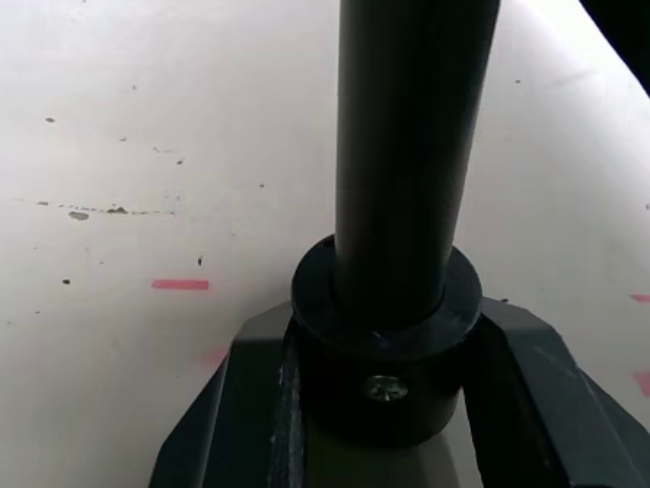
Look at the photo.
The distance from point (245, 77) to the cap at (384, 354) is 12.1 cm.
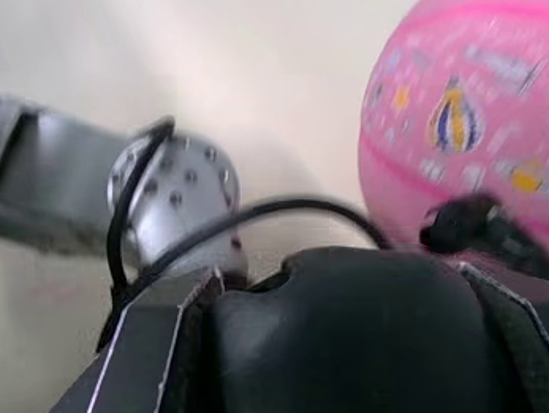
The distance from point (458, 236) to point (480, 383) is 12.8 cm.
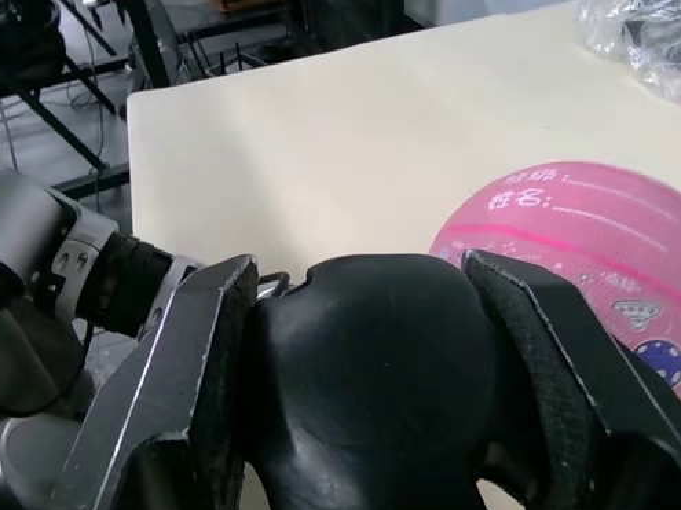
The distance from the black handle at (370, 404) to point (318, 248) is 44.6 cm.
